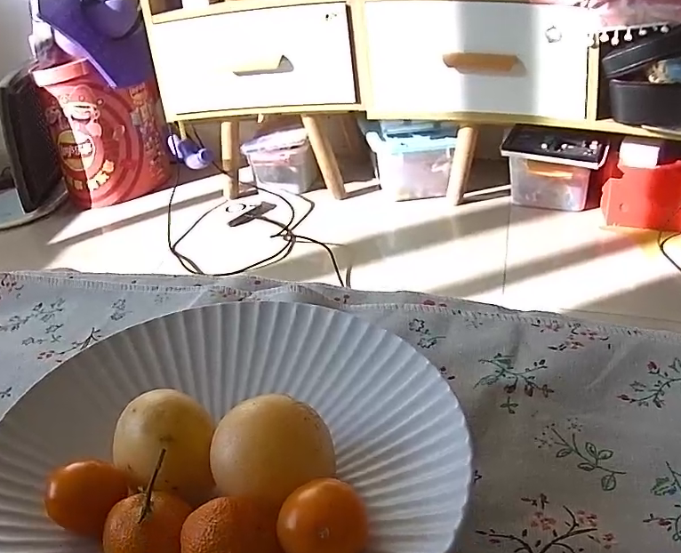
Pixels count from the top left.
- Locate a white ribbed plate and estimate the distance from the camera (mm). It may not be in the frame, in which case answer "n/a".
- (414, 405), 205 millimetres
